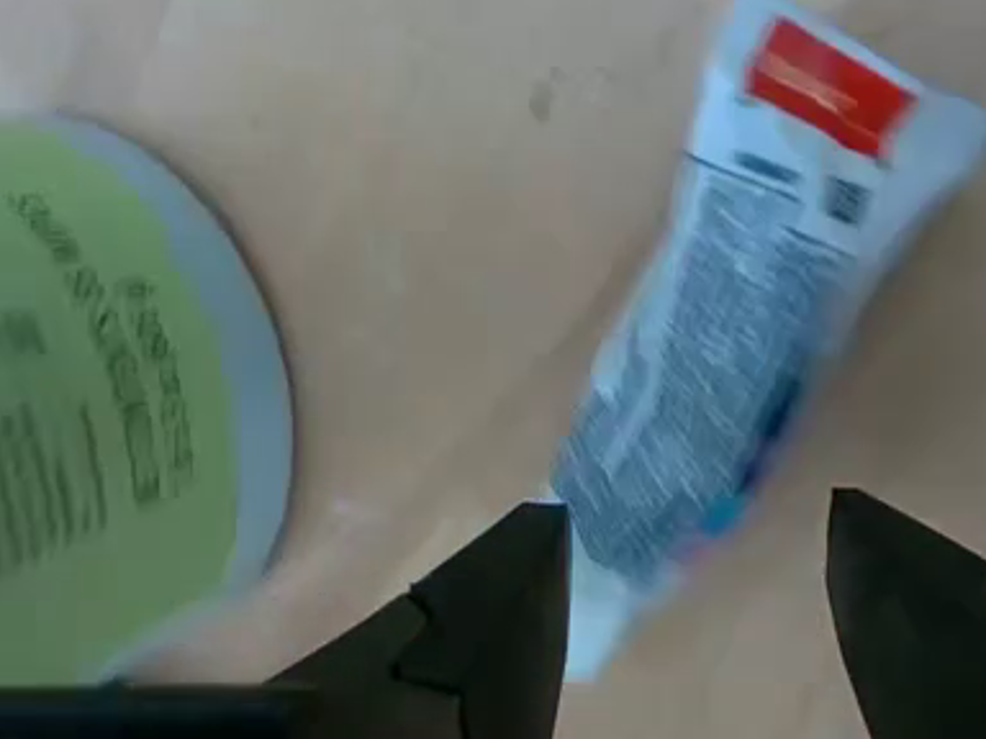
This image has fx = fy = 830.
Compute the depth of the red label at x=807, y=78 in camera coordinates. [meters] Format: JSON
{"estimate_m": 0.09}
